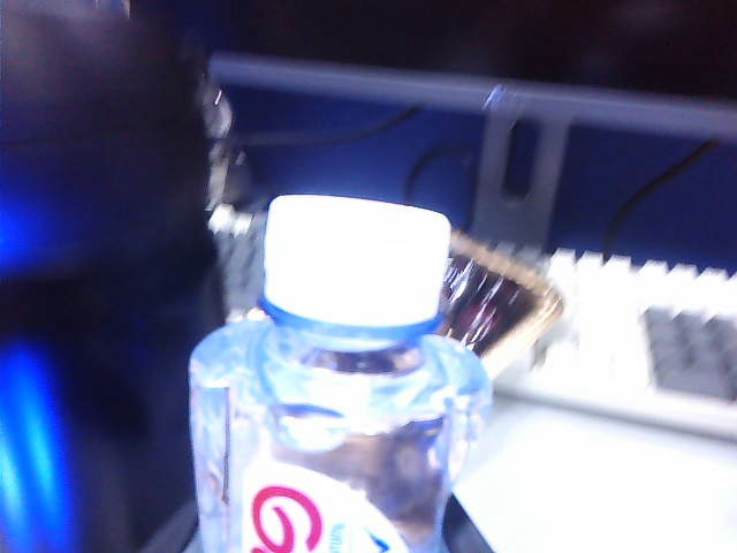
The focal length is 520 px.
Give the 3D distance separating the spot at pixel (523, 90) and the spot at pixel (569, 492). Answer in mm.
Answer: 229 mm
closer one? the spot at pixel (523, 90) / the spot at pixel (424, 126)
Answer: The spot at pixel (523, 90)
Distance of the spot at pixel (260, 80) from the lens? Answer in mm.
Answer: 383 mm
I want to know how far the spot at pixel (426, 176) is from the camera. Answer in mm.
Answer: 498 mm
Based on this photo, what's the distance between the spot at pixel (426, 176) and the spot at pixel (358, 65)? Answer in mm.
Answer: 165 mm
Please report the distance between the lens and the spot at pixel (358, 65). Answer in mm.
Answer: 352 mm
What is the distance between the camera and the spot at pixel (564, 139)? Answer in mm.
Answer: 397 mm
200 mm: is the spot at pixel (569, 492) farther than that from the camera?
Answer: Yes
